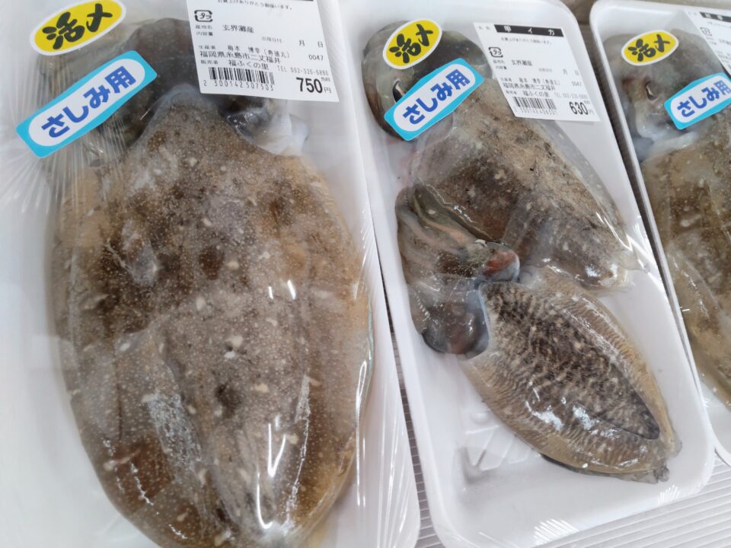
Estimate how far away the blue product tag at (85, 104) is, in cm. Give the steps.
Edge pixels: (27, 146), (146, 60)
Real size ≈ 5.3 cm
Size in the image = √((146 - 27)² + (146 - 60)²) = 147 px
Focal length ≈ 510 px
Distance = focal length · real size / size in the image = 510 · 5.3 / 147 = 18.4 cm
